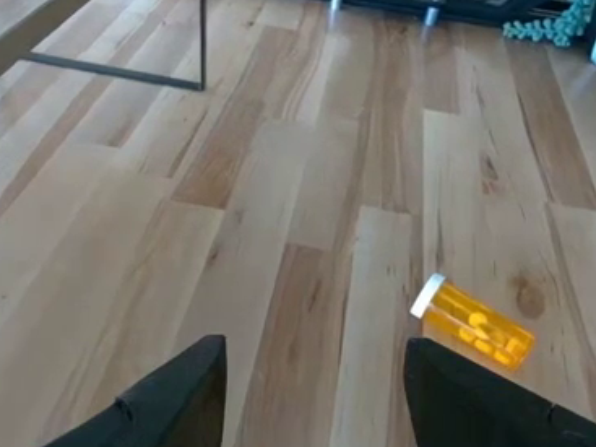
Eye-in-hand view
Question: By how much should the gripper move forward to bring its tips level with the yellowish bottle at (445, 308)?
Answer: Roughly 6.9 in

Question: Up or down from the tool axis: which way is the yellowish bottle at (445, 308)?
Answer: Down

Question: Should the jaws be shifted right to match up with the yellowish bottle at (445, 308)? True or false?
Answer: True

